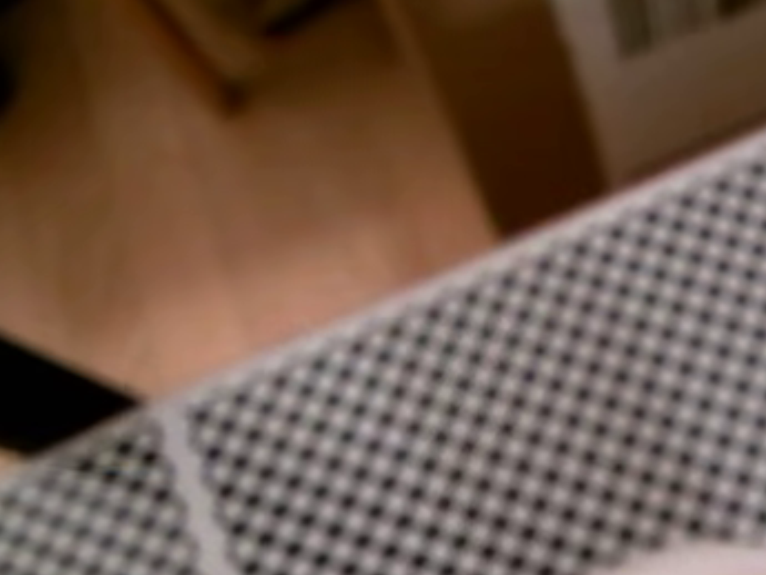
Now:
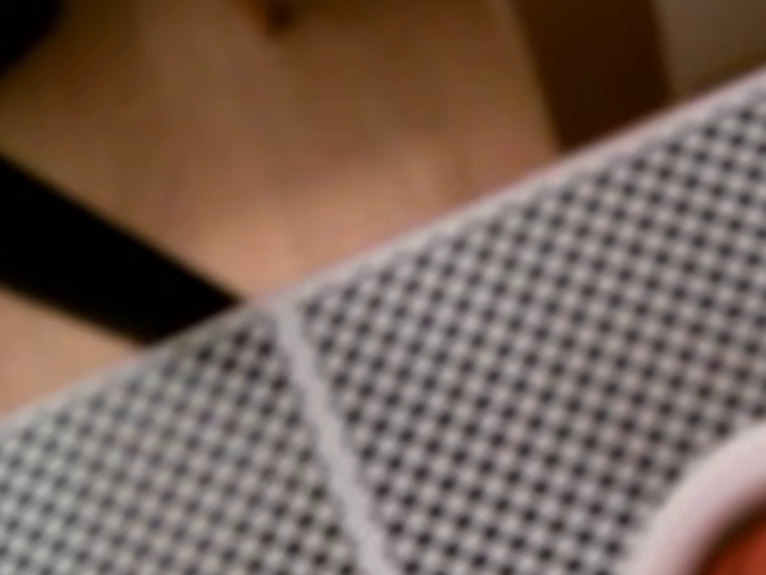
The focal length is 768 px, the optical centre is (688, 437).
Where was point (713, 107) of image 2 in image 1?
[621, 209]
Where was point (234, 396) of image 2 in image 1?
[114, 509]
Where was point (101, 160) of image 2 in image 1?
[46, 241]
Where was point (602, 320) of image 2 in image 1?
[503, 425]
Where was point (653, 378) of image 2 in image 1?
[555, 483]
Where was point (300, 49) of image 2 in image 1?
[253, 132]
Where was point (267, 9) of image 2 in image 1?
[221, 93]
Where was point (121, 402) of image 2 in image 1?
out of view
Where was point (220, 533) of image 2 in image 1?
out of view
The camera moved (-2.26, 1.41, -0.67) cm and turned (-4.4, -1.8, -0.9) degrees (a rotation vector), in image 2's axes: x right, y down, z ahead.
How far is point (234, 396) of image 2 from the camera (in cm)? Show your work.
Same point in image 1: (114, 509)
Lens distortion: small
Without the rotation = (114, 509) rotated by (4.4, 1.8, 0.9) degrees = (152, 440)
Parallax in x = 152 - 234 = -82 px
Pixels from centre = 152 - 688 = -536 px
Depth = (focal length * move right - pixels from centre * move ahead) / parallax = (768 * (-2.26) - (-536) * (-0.67)) / (-82) = (-1735.68 - 359.12) / (-82) = -2094.8 / (-82) = 25.5 cm
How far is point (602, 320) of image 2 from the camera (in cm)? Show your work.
Same point in image 1: (503, 425)
Lens distortion: small
Without the rotation = (503, 425) rotated by (4.4, 1.8, 0.9) degrees = (528, 363)
Parallax in x = 528 - 602 = -74 px
Pixels from centre = 528 - 688 = -160 px
Depth = (focal length * move right - pixels from centre * move ahead) / parallax = (768 * (-2.26) - (-160) * (-0.67)) / (-74) = (-1735.68 - 107.2) / (-74) = -1842.88 / (-74) = 24.9 cm
